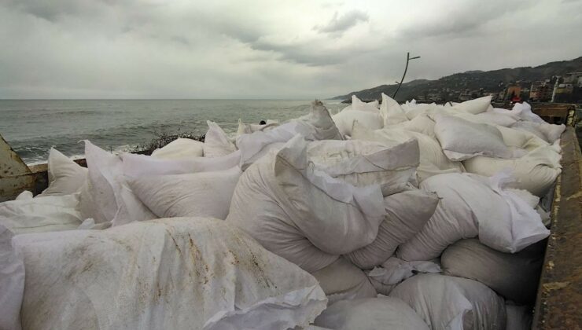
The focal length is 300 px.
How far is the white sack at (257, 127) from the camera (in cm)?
247.9
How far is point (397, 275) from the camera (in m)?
1.379
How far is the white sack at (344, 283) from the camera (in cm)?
126.6
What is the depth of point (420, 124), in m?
2.781
